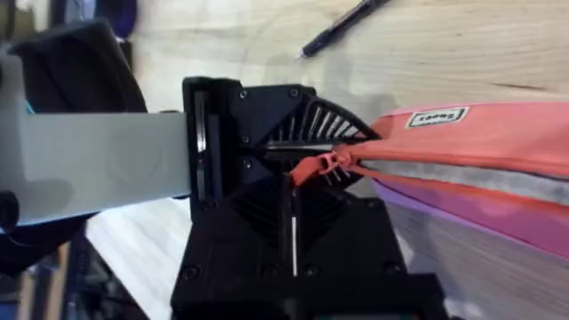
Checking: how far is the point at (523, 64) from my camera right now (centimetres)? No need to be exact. around 21 centimetres
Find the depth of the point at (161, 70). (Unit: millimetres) around 564 millimetres
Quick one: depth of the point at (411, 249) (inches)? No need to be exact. around 10 inches
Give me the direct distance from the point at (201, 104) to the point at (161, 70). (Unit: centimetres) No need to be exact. around 41 centimetres
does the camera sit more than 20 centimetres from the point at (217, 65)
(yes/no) yes
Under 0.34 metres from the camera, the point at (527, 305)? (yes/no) yes
